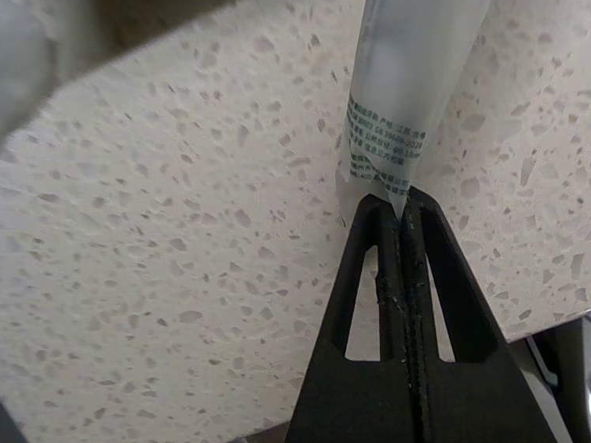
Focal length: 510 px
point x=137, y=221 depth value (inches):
6.3
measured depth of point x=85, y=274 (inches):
6.5
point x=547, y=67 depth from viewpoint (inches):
5.1
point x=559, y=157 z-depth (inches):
5.3
